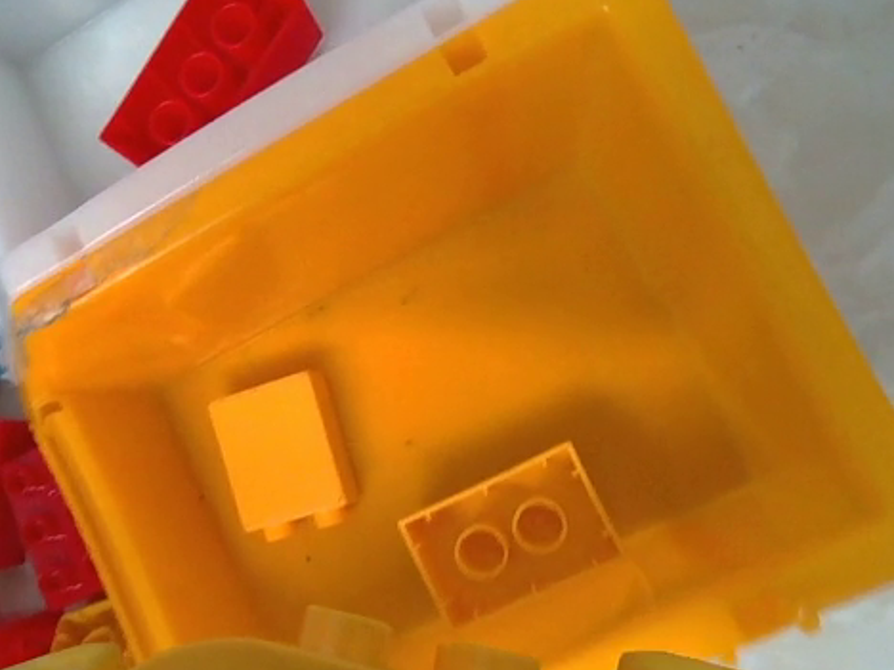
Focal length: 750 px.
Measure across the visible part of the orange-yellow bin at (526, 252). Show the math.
Actual size ≈ 17.1 cm
Edges: (123, 623), (796, 243)
Size in pixels = √((796 − 123)² + (623 − 243)²) = 773 px
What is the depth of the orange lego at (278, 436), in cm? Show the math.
Actual size ≈ 3.8 cm
Edges: (263, 385), (303, 518)
Size in pixels = √((303 − 263)² + (518 − 385)²) = 139 px
Depth = focal length × actual size / size in pixels = 750 × 3.8 / 139 = 20.5 cm
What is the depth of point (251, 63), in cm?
20.8
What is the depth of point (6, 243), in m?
0.20
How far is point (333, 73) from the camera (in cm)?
14.5
